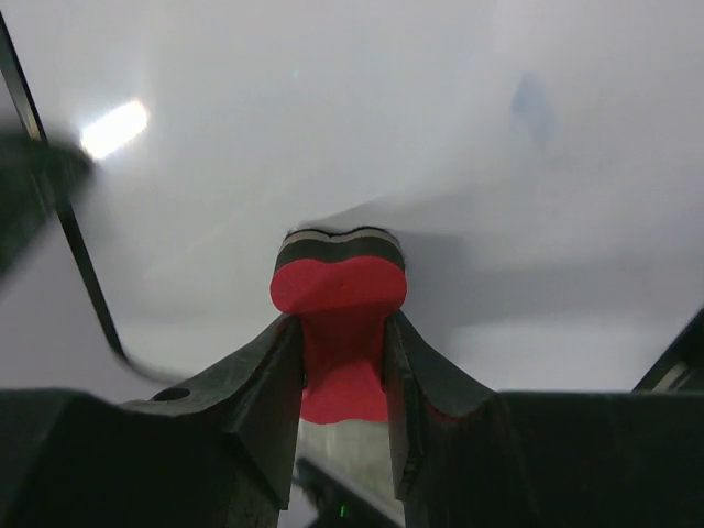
[request] Now determine: the spot at pixel 552,257 or the spot at pixel 658,80, which is farther from the camera?
[reply] That's the spot at pixel 552,257.
[request] Of the spot at pixel 466,183 and the spot at pixel 47,249, is the latter farther from the camera?
[reply] Yes
[request] What is the depth value of the spot at pixel 494,194?
[reply] 0.110m, roughly.
[request] Tell me how far into the scene the spot at pixel 683,271 sits, measured from the camera.
[reply] The spot at pixel 683,271 sits about 0.120m away.
[request] The spot at pixel 149,475 — depth?
[reply] About 0.031m from the camera.
[request] The spot at pixel 683,271 to the spot at pixel 47,249, how far?
[reply] ~0.193m
[request] In the actual world, the spot at pixel 494,194 is how far from the spot at pixel 466,183?
[reply] Estimated: 0.008m.
